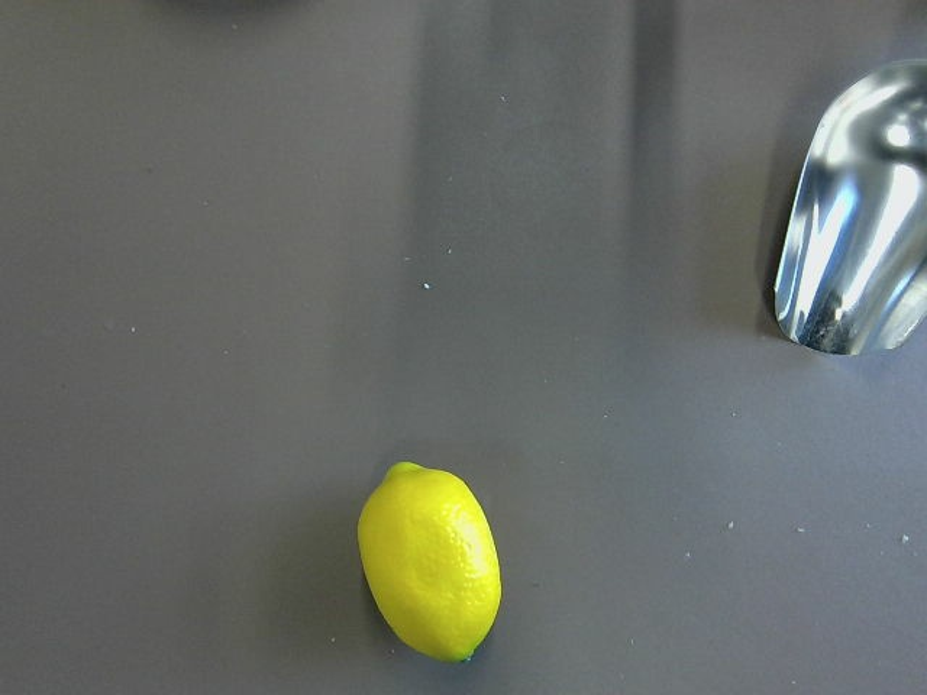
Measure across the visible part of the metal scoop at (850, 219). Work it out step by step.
True span ≈ 13.8 cm
Endpoints: (850, 87), (850, 354)
Span in pixels = 354 - 87 = 267 px
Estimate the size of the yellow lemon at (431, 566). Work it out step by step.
True span ≈ 9.0 cm
Endpoints: (408, 462), (452, 660)
Span in pixels = sqrt((452 - 408)^2 + (660 - 462)^2) = 203 px
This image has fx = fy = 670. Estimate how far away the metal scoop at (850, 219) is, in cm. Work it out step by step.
Depth = focal length * true span / span in pixels = 670 * 13.8 / 267 = 34.6 cm
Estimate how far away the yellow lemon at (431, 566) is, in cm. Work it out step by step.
Depth = focal length * true span / span in pixels = 670 * 9.0 / 203 = 29.7 cm
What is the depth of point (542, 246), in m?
0.374
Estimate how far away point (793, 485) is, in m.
0.347
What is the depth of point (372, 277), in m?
0.376
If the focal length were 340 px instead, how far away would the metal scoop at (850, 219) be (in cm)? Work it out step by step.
Depth = focal length * true span / span in pixels = 340 * 13.8 / 267 = 17.6 cm
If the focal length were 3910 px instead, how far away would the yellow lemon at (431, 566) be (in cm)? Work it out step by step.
Depth = focal length * true span / span in pixels = 3910 * 9.0 / 203 = 173.3 cm
